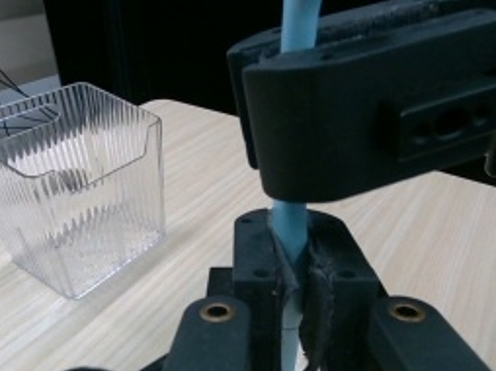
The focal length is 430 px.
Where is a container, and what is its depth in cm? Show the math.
Position in the image: (61, 149)
Edge pixels: (39, 94), (122, 266)
Span in the image = √((122 - 39)² + (266 - 94)²) = 191 px
True span ≈ 14.4 cm
Distance from the camera = focal length · true span / span in the image = 430 · 14.4 / 191 = 32.4 cm
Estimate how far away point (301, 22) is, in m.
0.075
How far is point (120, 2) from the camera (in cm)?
102.7
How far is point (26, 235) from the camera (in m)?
0.280
